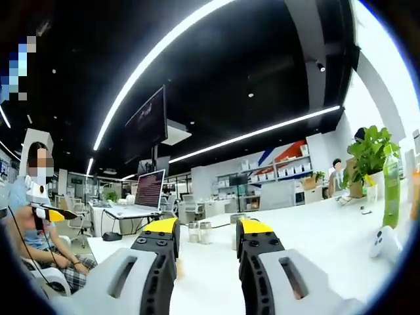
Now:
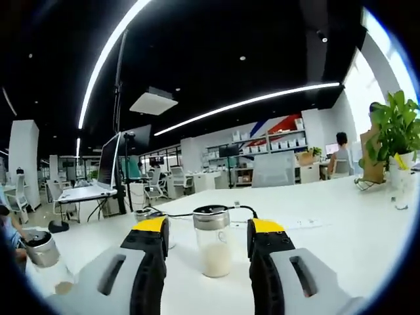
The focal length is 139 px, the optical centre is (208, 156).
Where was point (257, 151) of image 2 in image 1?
[265, 179]
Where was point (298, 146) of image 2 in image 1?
[303, 171]
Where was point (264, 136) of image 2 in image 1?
[272, 164]
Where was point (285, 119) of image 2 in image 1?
[291, 146]
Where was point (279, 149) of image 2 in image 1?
[285, 175]
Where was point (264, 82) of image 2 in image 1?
[270, 113]
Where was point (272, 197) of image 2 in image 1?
[274, 215]
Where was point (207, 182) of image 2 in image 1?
[217, 209]
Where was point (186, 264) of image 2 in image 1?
[224, 247]
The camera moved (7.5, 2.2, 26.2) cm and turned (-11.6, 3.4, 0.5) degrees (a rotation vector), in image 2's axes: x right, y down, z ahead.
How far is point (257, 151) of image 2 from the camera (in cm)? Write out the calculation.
In image 1: (265, 179)
Lens distortion: small
Corrected for the turn = (265, 179) rotated by (11.6, -3.4, -0.5) degrees = (255, 150)
Shift in x = 255 - 257 = -2 px, too small to triangulate
Depth ~ 483.0 cm
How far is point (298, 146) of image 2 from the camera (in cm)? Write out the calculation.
In image 1: (303, 171)
Lens distortion: too large to triangulate
Depth ~ 392.1 cm
